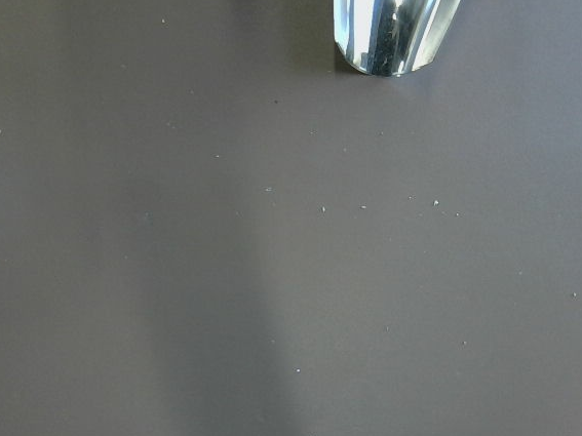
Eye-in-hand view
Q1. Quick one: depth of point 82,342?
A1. Looks like 14.3in.

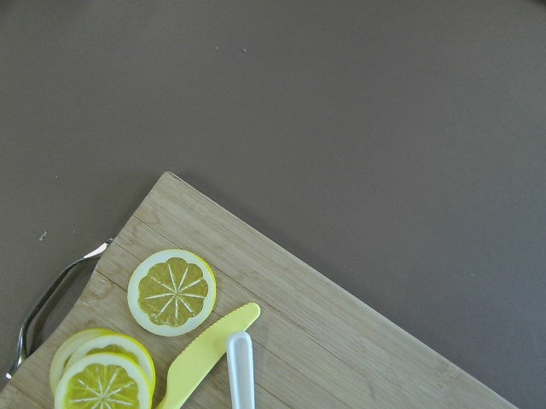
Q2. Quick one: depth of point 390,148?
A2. Looks like 12.3in.

